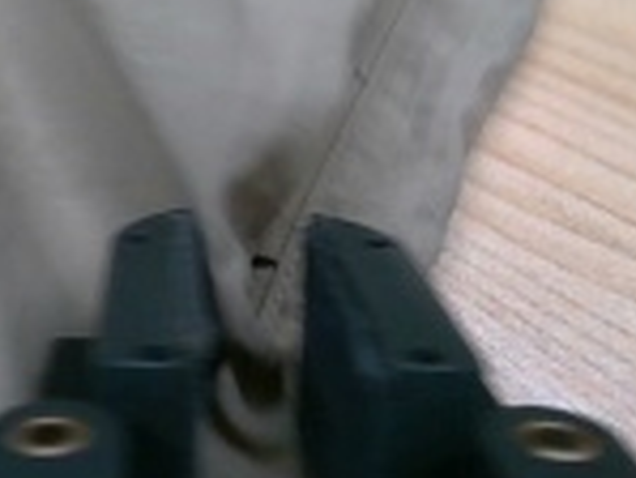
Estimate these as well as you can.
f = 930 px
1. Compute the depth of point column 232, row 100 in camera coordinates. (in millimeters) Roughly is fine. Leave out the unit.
137
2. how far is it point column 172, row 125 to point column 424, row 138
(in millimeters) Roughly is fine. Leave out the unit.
35
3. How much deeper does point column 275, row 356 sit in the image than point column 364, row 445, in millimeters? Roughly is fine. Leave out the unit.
25
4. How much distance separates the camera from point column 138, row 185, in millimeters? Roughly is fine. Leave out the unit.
123
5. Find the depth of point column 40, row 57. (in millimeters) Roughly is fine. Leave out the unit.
137
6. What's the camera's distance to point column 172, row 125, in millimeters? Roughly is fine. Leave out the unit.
132
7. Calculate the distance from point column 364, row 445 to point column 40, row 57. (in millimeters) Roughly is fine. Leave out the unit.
87
